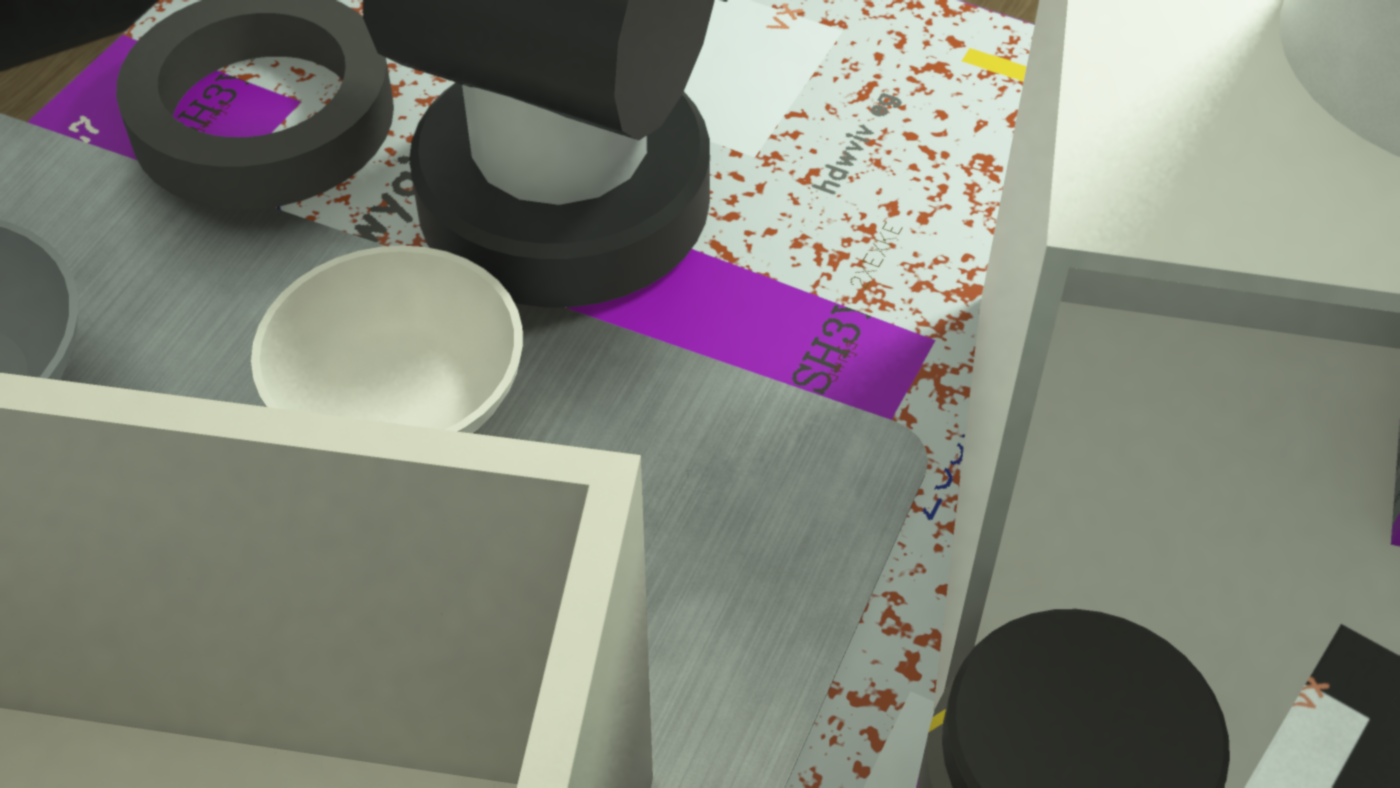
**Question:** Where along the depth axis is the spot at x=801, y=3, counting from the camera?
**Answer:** I'd estimate 78.5 cm.

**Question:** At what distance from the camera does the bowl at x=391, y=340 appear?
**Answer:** Its depth is about 65.5 cm.

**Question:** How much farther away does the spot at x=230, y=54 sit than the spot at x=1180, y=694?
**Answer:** 31.1 cm behind.

